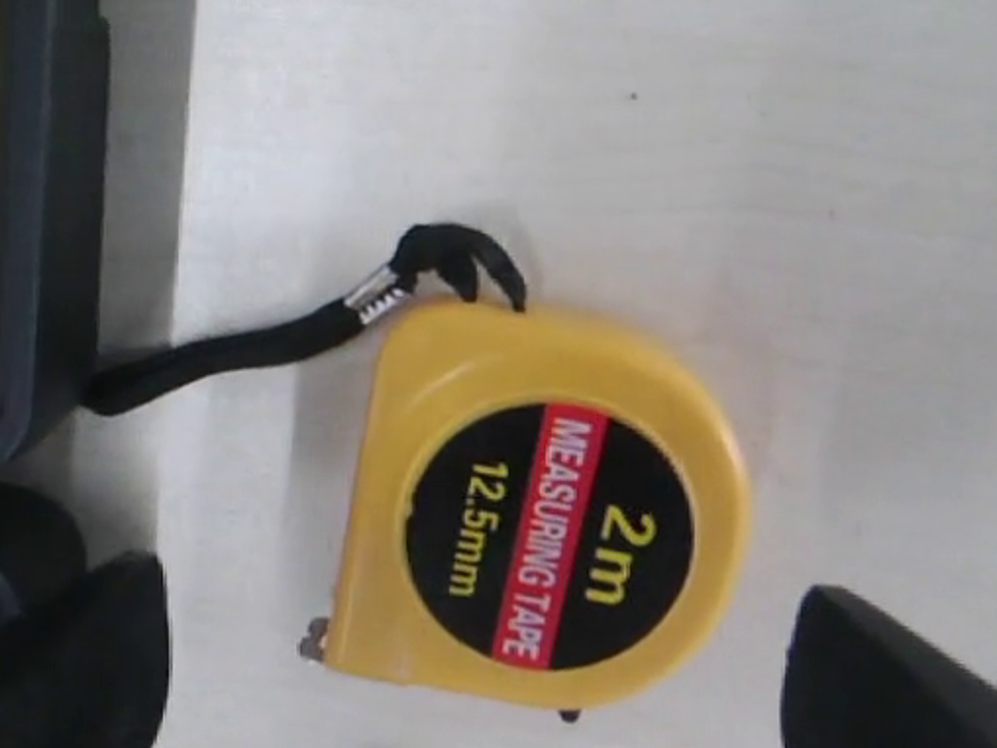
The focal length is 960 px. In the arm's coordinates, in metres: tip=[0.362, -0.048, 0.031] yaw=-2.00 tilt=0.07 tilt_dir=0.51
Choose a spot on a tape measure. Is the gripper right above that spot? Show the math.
Tape measure: at (548, 509)
Going straight down, the gripper lands at: (475, 592)
Error right in the image ≈ 0.009 m
Error up in the image ≈ 0.013 m
Image right, in the arm's axes = (cos(yaw), sin(yaw)) = (cos(-2.00), sin(-2.00)) = (-0.416, -0.909)
Image up, in the arm's axes = (-sin(yaw), cos(yaw)) = (0.909, -0.416)
Move = error right × image right + error up × image up = 0.009 × (-0.416, -0.909) + 0.013 × (0.909, -0.416) = (0.008, -0.014) m
Target = tip + move = (0.362, -0.048) + (0.008, -0.014) = (0.370, -0.062) m
Distance to move = √(0.008² + (-0.014)²) = 0.016 m
Lined up (within 0.02 m)? 0.016 < 0.02, so yes
